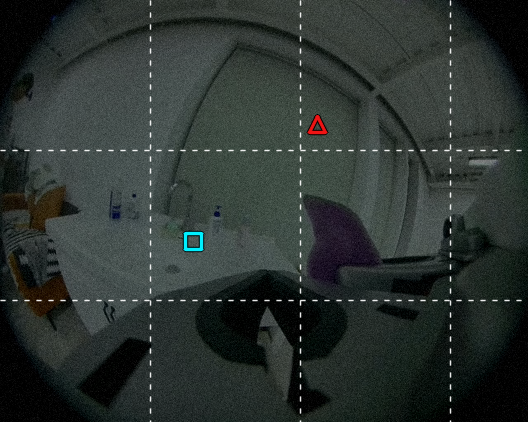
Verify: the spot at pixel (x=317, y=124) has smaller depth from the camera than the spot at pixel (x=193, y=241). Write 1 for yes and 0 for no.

0

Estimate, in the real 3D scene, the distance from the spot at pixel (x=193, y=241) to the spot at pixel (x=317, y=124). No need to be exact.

1.29 m

